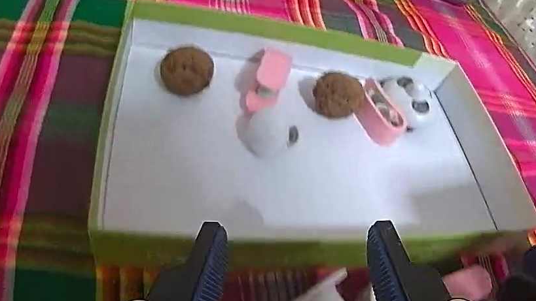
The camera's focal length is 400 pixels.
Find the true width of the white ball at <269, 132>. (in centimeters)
Just about 2.6 cm.
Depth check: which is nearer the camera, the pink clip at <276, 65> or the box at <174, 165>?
The box is closer.
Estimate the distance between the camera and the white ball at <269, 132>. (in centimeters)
The white ball at <269, 132> sits about 21.1 cm away.
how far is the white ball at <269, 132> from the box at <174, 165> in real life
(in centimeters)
Roughly 5.2 cm in a straight line.
